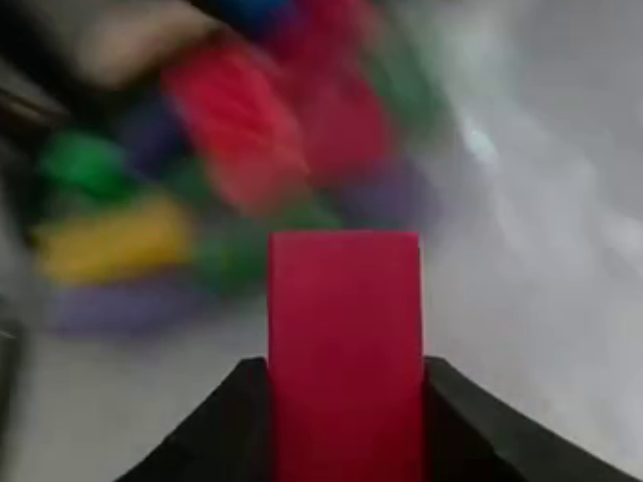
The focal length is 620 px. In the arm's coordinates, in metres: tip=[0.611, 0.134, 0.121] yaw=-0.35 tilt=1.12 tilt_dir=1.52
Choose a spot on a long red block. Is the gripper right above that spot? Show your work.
Long red block: at (348, 420)
Going straight down, the gripper lands at: (341, 388)
Offset right in the picture ≈ 0.005 m
Offset up in the picture ≈ -0.012 m
Picture right, in the arm's axes = (cos(yaw), sin(yaw)) = (cos(-0.35), sin(-0.35)) = (0.939, -0.343)
Picture up, in the arm's axes = (-sin(yaw), cos(yaw)) = (0.343, 0.939)
Move = offset right × picture right + offset up × picture up = 0.005 × (0.939, -0.343) + (-0.012) × (0.343, 0.939) = (0.001, -0.013) m
New position = tip + move = (0.611, 0.134) + (0.001, -0.013) = (0.612, 0.121) m
Length of the move = √(0.001² + (-0.013)²) = 0.013 m
Lined up (within 0.02 m)? 0.013 < 0.02, so yes
